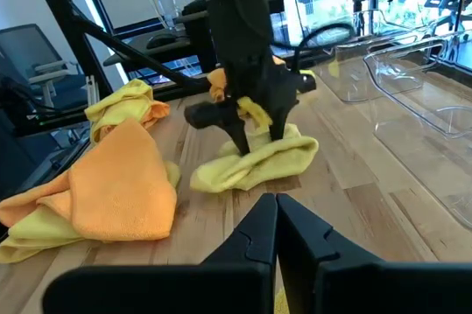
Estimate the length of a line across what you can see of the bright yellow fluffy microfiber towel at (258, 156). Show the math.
True size ~ 16.2 cm
Edges: (191, 178), (314, 139)
Size in pixels = sqrt((314 - 191)**2 + (178 - 139)**2) = 129 px
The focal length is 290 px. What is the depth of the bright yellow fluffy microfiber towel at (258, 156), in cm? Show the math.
Depth = focal length * true size / size in pixels = 290 * 16.2 / 129 = 36.4 cm
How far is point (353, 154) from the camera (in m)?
0.389
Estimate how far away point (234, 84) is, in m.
0.337
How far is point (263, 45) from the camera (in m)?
0.279
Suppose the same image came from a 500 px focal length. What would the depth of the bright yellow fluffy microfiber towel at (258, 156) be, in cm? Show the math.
Depth = focal length * true size / size in pixels = 500 * 16.2 / 129 = 62.8 cm
